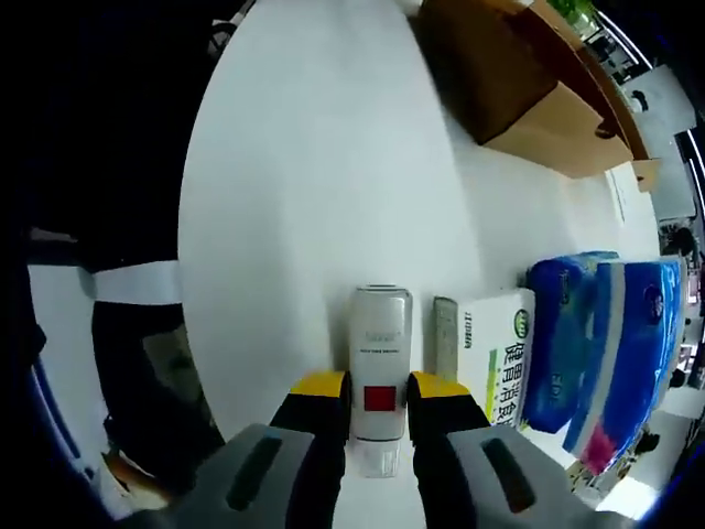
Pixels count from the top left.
Prompt: At what distance from the camera does point 243,345 appear in m? Number only.
Response: 0.121

Prompt: What's the camera's distance to point 384,368 in m? Number only.
Response: 0.099

Prompt: What's the distance from my viewpoint to point 242,294 in m? Number only.
Response: 0.122

